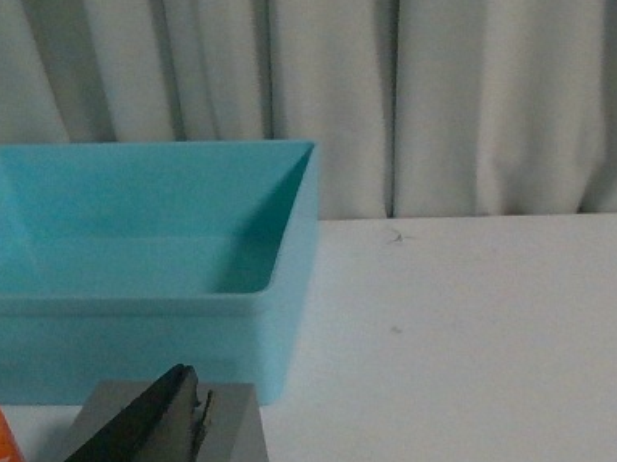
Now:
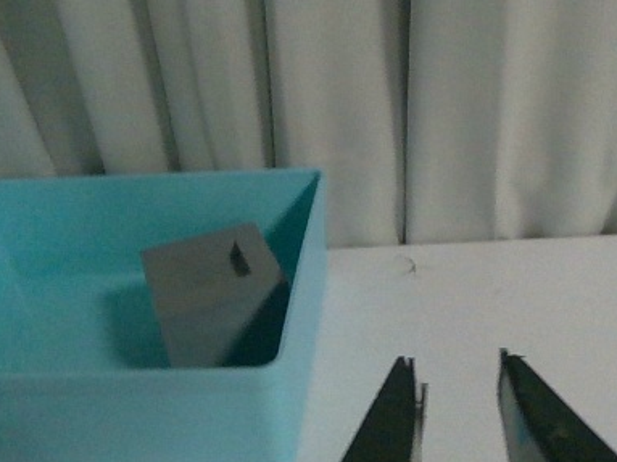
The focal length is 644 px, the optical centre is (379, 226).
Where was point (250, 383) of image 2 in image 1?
[242, 308]
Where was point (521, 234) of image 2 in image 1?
[501, 210]
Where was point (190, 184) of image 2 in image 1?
[194, 152]
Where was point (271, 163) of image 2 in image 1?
[269, 136]
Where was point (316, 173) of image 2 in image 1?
[310, 144]
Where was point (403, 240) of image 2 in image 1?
[391, 214]
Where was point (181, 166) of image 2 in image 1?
[187, 138]
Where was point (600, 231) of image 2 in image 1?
[575, 209]
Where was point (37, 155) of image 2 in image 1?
[54, 123]
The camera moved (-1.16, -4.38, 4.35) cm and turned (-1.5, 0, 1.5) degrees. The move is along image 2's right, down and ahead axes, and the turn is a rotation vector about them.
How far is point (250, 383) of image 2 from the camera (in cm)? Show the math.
Match in image 1: (242, 308)
Lens distortion: small
Corrected for the turn = (242, 308) rotated by (1.5, 0, -1.5) degrees = (244, 294)
Parallax in y = 294 - 383 = -89 px
Pixels from centre = 294 - 226 = 68 px
Depth = (focal length * move down - pixels from centre * move ahead) / parallax = (644 * (-4.38) - 68 * 4.35) / (-89) = (-2820.72 - 295.8) / (-89) = -3116.52 / (-89) = 35.0 cm
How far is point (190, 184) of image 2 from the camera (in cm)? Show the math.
Match in image 1: (194, 152)
Lens distortion: small
Corrected for the turn = (194, 152) rotated by (1.5, 0, -1.5) degrees = (191, 140)
Parallax in y = 140 - 184 = -44 px
Pixels from centre = 140 - 226 = -86 px
Depth = (focal length * move down - pixels from centre * move ahead) / parallax = (644 * (-4.38) - (-86) * 4.35) / (-44) = (-2820.72 - (-374.1)) / (-44) = -2446.62 / (-44) = 55.6 cm
